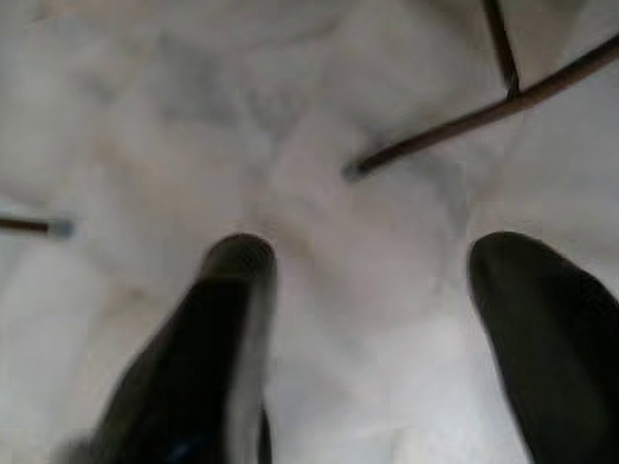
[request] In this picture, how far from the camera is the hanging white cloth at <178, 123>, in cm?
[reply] Not found
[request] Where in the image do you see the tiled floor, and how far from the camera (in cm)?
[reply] <173, 78>, 78.4 cm
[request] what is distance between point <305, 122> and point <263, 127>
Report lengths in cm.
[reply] 6.6
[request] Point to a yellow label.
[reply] Not found
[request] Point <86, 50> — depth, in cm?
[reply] 80.6
